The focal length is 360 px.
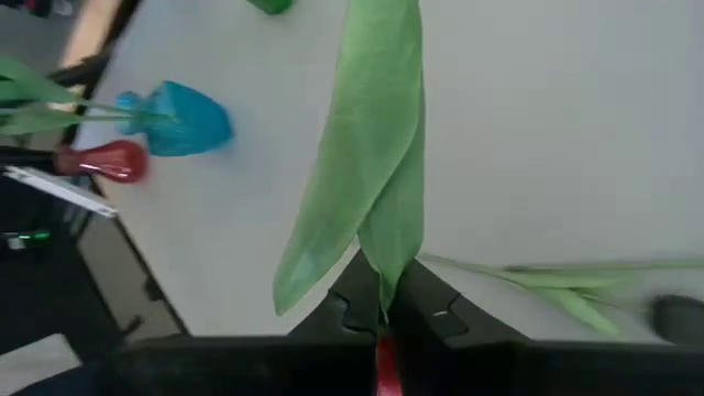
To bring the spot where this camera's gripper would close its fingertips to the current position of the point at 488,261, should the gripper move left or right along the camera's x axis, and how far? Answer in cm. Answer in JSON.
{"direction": "right", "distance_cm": 11.4}

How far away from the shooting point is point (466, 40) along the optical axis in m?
0.33

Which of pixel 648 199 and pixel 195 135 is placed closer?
pixel 648 199

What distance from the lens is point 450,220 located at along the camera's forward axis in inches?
13.46

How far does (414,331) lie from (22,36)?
3367 millimetres

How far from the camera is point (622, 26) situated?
27.4 centimetres

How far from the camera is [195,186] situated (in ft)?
1.66

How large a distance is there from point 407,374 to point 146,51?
0.61m

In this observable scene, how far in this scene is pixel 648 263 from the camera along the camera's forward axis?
0.888ft

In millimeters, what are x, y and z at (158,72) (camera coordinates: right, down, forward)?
(-287, -189, 522)

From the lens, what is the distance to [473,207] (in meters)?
0.33

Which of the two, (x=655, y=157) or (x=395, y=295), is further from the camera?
(x=655, y=157)

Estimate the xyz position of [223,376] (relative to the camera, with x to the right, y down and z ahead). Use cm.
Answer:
(-1.3, 1.8, 3.5)

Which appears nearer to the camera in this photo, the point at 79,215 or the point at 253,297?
the point at 253,297

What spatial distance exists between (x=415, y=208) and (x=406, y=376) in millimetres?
40

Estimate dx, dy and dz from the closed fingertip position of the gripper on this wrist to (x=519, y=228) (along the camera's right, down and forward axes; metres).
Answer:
(0.136, 0.007, 0.204)

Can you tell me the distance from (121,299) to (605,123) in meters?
0.72

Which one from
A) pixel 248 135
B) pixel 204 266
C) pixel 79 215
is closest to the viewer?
pixel 248 135

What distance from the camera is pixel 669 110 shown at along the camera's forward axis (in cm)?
26.2

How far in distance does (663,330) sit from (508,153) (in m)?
0.17

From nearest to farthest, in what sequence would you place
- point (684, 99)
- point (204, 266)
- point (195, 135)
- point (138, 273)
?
point (684, 99) < point (195, 135) < point (204, 266) < point (138, 273)

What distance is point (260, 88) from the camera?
0.44 m

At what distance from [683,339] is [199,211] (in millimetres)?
524

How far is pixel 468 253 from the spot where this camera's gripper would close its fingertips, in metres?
0.25

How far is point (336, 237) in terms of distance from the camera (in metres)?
0.09

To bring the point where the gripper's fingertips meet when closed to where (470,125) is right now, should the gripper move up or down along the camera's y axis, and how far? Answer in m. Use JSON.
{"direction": "up", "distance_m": 0.087}

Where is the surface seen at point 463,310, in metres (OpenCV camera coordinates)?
(0.021, 0.021, 0.067)
